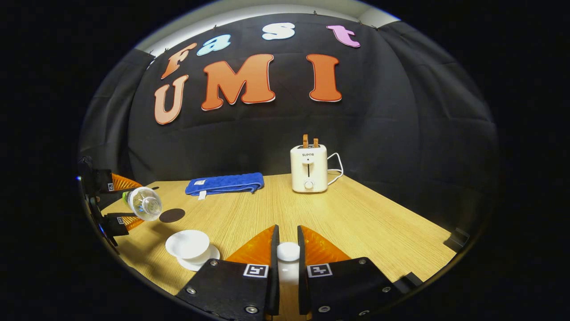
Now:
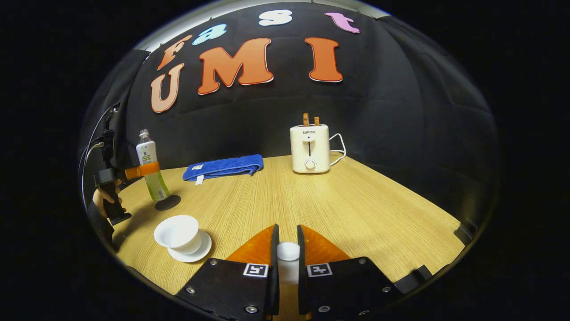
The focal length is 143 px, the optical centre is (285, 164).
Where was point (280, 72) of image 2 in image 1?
[281, 91]
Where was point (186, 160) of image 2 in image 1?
[189, 174]
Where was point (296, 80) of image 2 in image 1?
[297, 100]
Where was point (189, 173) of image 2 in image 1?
[192, 188]
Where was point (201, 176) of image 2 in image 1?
[204, 192]
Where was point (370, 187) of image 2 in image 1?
[365, 205]
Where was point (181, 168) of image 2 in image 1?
[183, 182]
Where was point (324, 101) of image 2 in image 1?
[323, 121]
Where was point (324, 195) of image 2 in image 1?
[321, 214]
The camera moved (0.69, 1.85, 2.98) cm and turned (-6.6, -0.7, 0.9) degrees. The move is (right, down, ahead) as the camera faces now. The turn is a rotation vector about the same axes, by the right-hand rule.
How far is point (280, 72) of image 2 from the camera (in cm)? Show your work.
In image 1: (281, 91)
Lens distortion: too large to triangulate
Estimated depth ≈ 52.4 cm
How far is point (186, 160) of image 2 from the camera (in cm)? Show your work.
In image 1: (189, 174)
Lens distortion: too large to triangulate
Estimated depth ≈ 66.3 cm
